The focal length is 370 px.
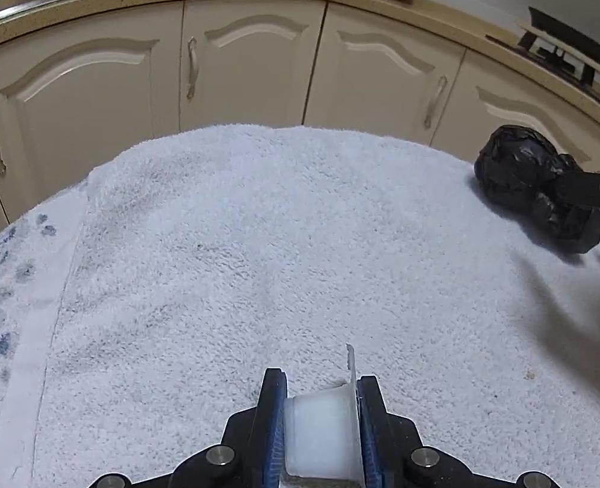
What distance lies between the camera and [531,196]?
18.5cm

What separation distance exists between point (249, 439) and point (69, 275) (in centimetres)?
11.4

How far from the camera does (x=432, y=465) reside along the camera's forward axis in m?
0.068

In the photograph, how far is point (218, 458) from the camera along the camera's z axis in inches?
2.93

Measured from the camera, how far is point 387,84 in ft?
2.632

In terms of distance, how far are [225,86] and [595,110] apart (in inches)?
29.67

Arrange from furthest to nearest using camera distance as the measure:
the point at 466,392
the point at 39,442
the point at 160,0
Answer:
the point at 160,0 → the point at 466,392 → the point at 39,442

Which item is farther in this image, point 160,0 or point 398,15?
point 398,15

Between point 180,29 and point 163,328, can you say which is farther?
point 180,29

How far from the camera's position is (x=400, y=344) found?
0.145m

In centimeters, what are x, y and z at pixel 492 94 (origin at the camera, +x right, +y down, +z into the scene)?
(37.2, -30.8, 64.7)

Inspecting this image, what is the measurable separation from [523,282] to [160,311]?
18.2 centimetres

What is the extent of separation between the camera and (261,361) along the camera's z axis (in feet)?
0.429

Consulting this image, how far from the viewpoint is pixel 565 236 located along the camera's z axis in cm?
18.1

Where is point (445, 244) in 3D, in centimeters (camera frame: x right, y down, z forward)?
(8.0, -0.1, 20.0)

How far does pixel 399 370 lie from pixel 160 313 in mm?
94

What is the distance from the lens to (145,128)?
0.710 meters

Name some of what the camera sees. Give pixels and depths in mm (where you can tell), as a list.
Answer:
- black bag (520, 178): 183 mm
- white towel (259, 261)
- small white plastic cup (318, 435)
